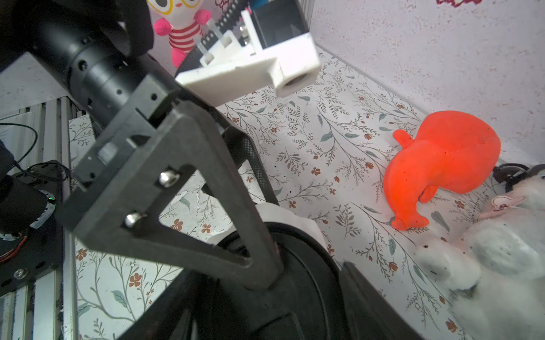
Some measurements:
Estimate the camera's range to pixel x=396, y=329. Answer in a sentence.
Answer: The z-distance from the camera to pixel x=396, y=329 is 5.2 cm.
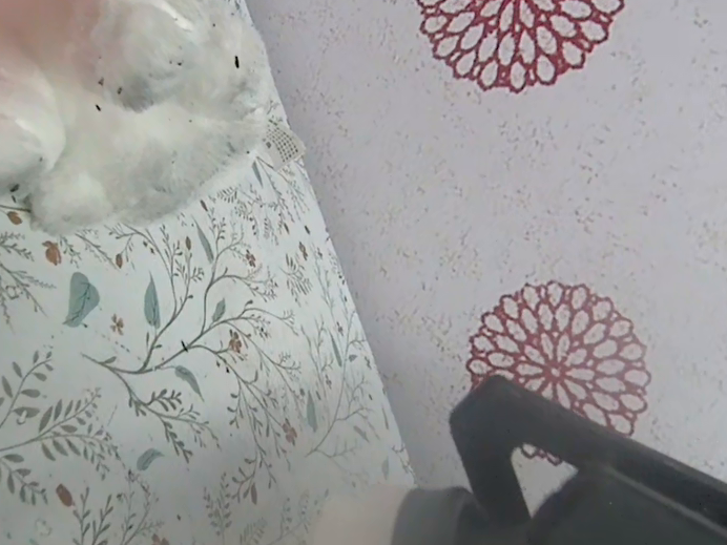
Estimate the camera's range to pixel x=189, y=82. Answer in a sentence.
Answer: The z-distance from the camera to pixel x=189, y=82 is 25.3 cm.
